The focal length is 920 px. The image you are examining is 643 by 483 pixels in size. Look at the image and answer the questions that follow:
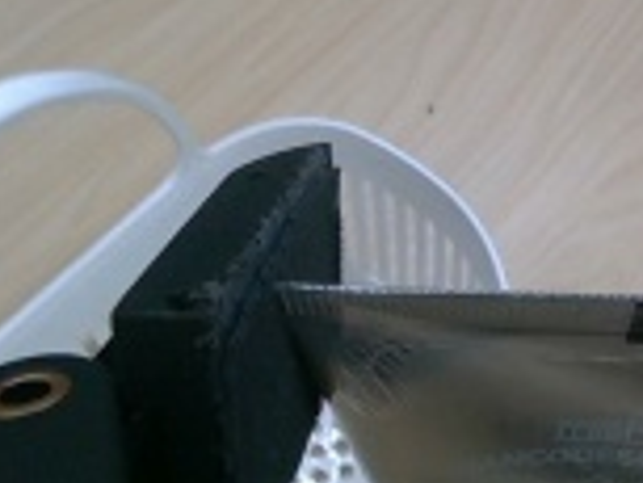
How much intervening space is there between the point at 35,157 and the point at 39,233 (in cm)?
3.9

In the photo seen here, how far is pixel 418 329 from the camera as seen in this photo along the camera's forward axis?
74mm

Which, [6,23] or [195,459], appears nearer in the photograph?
[195,459]

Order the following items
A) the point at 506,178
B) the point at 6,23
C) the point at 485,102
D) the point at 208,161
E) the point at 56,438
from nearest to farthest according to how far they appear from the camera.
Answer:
the point at 56,438, the point at 208,161, the point at 506,178, the point at 485,102, the point at 6,23

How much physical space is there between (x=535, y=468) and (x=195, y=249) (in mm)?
36

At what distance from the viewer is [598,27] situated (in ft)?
1.372

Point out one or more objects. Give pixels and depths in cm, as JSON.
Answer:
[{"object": "silvery foil pouch", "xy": [615, 451], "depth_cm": 7.9}]

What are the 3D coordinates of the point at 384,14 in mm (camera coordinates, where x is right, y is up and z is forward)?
(30, 110, 439)

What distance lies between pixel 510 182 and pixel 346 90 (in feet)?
0.291

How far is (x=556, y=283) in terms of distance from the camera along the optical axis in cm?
34.3

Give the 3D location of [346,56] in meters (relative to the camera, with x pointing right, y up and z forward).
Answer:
(0.012, 0.086, 0.425)

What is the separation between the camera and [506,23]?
42.6 centimetres

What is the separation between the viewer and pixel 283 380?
3.33 inches

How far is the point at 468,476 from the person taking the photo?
0.283 ft

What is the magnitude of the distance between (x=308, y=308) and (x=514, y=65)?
353mm

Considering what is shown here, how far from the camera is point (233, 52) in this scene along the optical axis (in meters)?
0.435

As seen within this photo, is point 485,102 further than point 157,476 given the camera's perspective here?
Yes

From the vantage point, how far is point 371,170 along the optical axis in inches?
10.55
